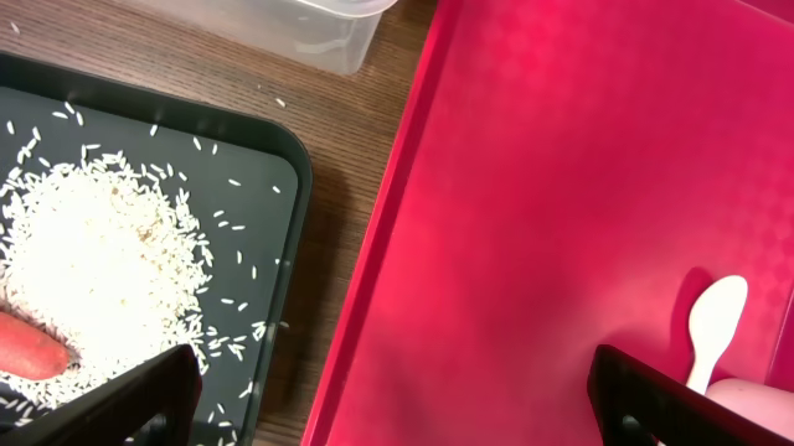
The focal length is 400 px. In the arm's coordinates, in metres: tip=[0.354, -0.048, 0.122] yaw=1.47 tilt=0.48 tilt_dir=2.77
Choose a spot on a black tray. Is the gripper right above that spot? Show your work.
Black tray: pixel (268, 248)
Where the gripper would land: (363, 288)
Error right in the picture ≈ -0.050 m
Error up in the picture ≈ 0.021 m
Picture right, in the arm's axes = (cos(yaw), sin(yaw)) = (cos(1.47), sin(1.47)) = (0.101, 0.995)
Picture up, in the arm's axes = (-sin(yaw), cos(yaw)) = (-0.995, 0.101)
Move = error right * picture right + error up * picture up = -0.050 * (0.101, 0.995) + 0.021 * (-0.995, 0.101) = (-0.026, -0.048) m
New position = tip + move = (0.354, -0.048) + (-0.026, -0.048) = (0.328, -0.096) m
Length of the move = sqrt((-0.026)^2 + (-0.048)^2) = 0.055 m
Lined up (within 0.02 m)? 0.055 >= 0.02, so no
